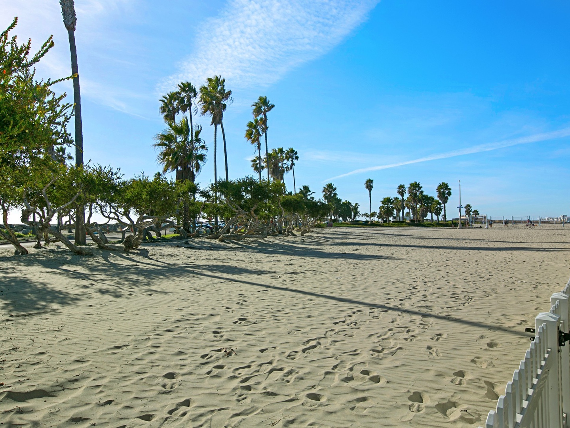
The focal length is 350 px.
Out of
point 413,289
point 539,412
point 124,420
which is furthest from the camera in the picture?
point 413,289

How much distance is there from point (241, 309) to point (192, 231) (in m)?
29.0

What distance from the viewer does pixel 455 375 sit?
4.21 meters

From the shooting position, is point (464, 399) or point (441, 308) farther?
point (441, 308)

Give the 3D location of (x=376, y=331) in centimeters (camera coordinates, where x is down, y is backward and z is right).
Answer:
(193, -584, 150)

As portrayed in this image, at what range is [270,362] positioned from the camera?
4544 millimetres

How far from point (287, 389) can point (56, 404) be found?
7.47 feet

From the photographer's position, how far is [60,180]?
56.8ft

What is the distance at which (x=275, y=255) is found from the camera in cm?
1973

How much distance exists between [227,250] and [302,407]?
62.8 ft

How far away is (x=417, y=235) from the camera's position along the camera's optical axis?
45.2 meters

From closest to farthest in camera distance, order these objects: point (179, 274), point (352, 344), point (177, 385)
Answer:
point (177, 385), point (352, 344), point (179, 274)

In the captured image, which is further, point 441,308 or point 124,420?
point 441,308

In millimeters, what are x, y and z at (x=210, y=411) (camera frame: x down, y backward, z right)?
(1875, -3347, -708)

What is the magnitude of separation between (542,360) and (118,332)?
215 inches

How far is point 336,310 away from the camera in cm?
726

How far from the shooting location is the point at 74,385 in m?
3.75

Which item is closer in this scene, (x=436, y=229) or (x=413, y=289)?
(x=413, y=289)

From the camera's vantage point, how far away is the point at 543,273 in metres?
12.1

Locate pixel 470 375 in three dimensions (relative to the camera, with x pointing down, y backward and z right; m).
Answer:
(1.89, -4.21, 2.19)

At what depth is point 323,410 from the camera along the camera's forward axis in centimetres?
342

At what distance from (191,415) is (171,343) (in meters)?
2.03

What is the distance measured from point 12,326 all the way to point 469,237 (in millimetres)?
40386
